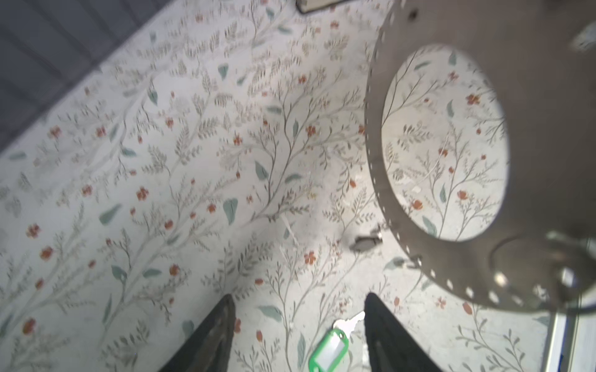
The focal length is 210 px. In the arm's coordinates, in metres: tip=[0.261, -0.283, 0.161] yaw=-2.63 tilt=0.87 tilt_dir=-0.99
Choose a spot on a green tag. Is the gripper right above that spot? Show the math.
Green tag: at (332, 349)
Going straight down, the gripper lands at: (307, 291)
Gap right in the picture: about 0.024 m
Gap up in the picture: about -0.049 m
Picture right, in the arm's axes = (cos(yaw), sin(yaw)) = (cos(-2.63), sin(-2.63)) = (-0.872, -0.490)
Picture up, in the arm's axes = (-sin(yaw), cos(yaw)) = (0.490, -0.872)
Move = gap right * picture right + gap up * picture up = 0.024 * (-0.872, -0.490) + (-0.049) * (0.490, -0.872) = (-0.045, 0.031) m
New position = tip + move = (0.261, -0.283) + (-0.045, 0.031) = (0.216, -0.252) m
Distance to move = sqrt((-0.045)^2 + 0.031^2) = 0.055 m
Lined up (within 0.02 m)? 0.055 >= 0.02, so no
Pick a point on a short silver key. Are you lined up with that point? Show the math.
Short silver key: at (342, 324)
Going straight down, the gripper lands at: (307, 291)
Gap right in the picture: about 0.035 m
Gap up in the picture: about -0.029 m
Picture right, in the arm's axes = (cos(yaw), sin(yaw)) = (cos(-2.63), sin(-2.63)) = (-0.872, -0.490)
Picture up, in the arm's axes = (-sin(yaw), cos(yaw)) = (0.490, -0.872)
Move = gap right * picture right + gap up * picture up = 0.035 * (-0.872, -0.490) + (-0.029) * (0.490, -0.872) = (-0.045, 0.008) m
New position = tip + move = (0.261, -0.283) + (-0.045, 0.008) = (0.216, -0.275) m
Distance to move = sqrt((-0.045)^2 + 0.008^2) = 0.046 m
Lined up (within 0.02 m)? 0.046 >= 0.02, so no
